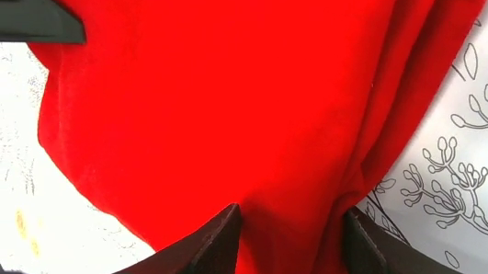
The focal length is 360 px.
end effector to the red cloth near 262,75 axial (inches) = 1.7
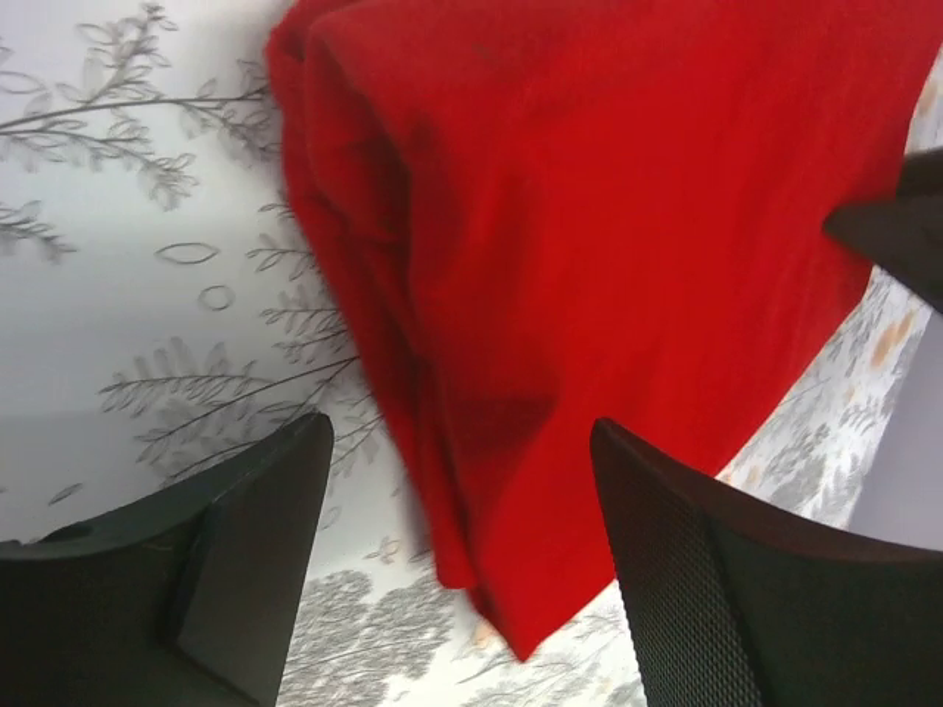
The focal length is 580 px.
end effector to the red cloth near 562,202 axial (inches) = 1.5
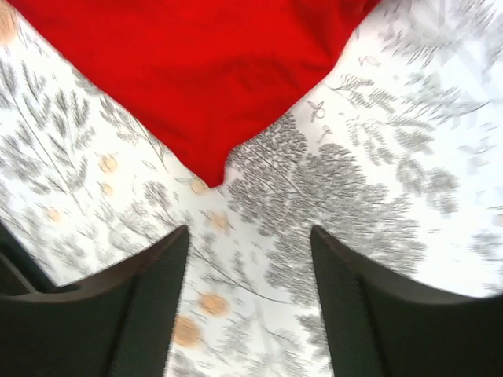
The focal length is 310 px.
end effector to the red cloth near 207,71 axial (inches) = 3.5
